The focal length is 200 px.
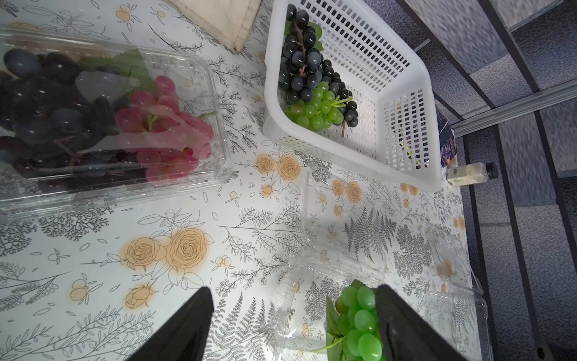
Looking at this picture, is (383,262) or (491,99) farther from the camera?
(491,99)

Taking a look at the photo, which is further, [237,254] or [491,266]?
[491,266]

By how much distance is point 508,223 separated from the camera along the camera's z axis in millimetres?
587

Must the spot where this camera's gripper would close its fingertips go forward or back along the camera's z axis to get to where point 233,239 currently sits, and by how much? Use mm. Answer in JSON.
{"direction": "forward", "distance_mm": 161}

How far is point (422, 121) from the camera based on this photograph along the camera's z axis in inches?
15.76

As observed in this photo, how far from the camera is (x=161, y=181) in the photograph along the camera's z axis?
0.182 meters

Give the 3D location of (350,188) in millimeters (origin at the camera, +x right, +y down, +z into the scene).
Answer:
(112, 17, 385)

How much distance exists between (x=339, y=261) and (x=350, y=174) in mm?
151

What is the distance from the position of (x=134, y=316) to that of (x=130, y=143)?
0.507 feet

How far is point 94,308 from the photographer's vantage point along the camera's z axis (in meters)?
0.182

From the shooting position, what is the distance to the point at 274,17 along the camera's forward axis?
0.220 metres

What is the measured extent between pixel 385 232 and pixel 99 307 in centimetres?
43.2

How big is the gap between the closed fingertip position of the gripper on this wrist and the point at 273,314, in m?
0.207

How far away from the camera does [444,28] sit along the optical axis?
17.85 inches

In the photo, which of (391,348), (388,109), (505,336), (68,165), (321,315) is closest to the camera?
(391,348)

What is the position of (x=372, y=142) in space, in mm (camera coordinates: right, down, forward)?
(175, -74, 438)

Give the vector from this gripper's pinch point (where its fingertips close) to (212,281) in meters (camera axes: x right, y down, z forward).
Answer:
(-0.092, 0.060, 0.140)

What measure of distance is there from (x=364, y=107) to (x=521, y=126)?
56.2 centimetres

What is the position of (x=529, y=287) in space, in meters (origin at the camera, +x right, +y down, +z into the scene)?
(0.623, 0.265, 0.529)

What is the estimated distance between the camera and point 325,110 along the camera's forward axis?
12.18 inches

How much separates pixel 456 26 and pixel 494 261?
60.9 cm

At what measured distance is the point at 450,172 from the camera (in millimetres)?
607

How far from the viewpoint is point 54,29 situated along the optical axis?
203mm

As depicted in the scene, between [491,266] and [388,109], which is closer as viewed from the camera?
[388,109]

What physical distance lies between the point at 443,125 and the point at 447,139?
0.035 m

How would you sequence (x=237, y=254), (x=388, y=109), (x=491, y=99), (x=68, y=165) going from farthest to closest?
(x=491, y=99) → (x=388, y=109) → (x=237, y=254) → (x=68, y=165)

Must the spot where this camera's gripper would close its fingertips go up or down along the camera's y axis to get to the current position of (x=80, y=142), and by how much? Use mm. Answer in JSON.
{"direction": "up", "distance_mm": 76}
